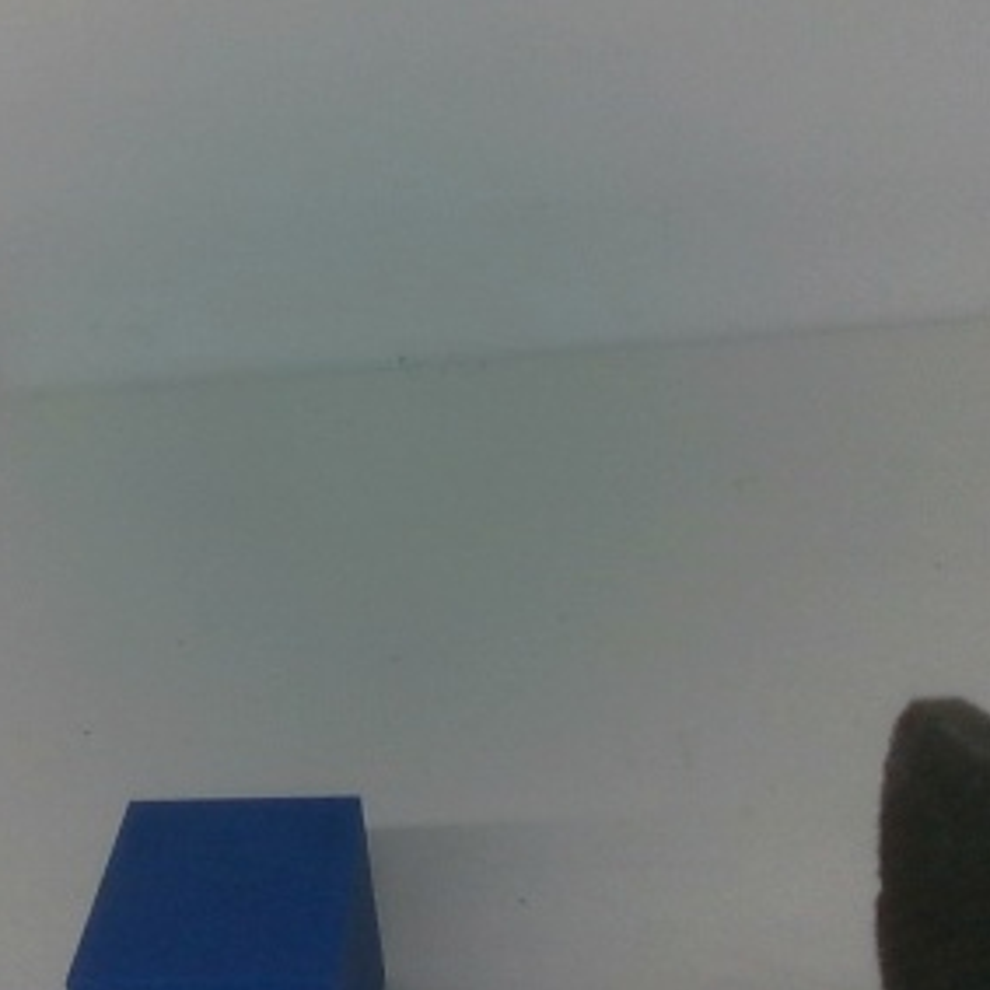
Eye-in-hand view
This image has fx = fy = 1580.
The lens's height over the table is 267 mm.
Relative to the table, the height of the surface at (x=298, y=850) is 50 mm.
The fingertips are 185 mm off the table.
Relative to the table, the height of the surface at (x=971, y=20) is 117 mm.
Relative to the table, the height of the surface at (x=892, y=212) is 47 mm.
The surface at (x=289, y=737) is 0 mm above the table.
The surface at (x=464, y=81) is 113 mm above the table.
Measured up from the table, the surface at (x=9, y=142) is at 105 mm.
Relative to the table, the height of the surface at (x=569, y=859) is 0 mm.
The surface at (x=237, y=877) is 50 mm above the table.
